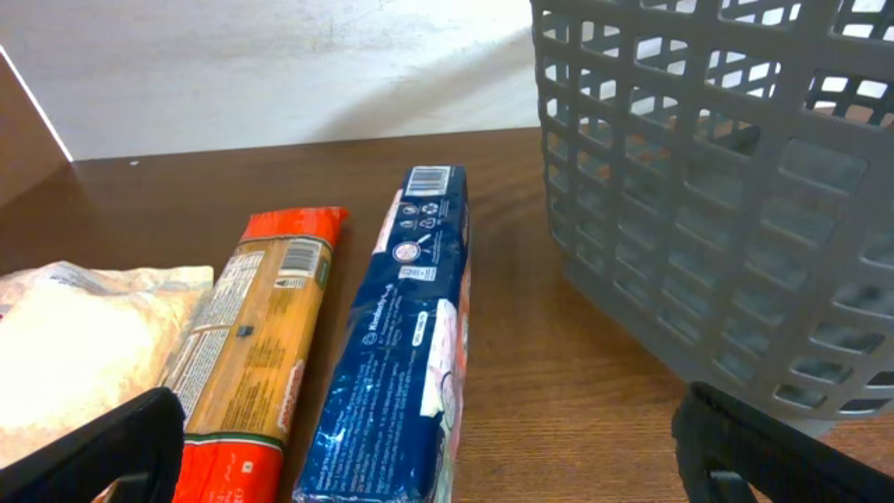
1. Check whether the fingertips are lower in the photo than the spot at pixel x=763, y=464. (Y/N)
N.
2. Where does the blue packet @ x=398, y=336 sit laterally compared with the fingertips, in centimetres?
2.5cm to the left.
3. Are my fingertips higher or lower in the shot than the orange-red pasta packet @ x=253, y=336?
Lower.
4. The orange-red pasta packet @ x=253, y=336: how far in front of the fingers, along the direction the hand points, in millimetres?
174mm.
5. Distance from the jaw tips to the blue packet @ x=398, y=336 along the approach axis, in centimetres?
11.8cm.
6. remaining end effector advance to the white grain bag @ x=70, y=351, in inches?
6.0in.
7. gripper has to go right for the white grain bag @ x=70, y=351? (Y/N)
N.
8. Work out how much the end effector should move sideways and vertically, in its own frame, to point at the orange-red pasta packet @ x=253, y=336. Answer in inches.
5.1in to the left, then 4.3in down.
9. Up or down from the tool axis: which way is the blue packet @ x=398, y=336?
Down.
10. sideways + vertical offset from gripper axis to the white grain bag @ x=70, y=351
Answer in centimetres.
23.5cm to the left, then 10.6cm down.
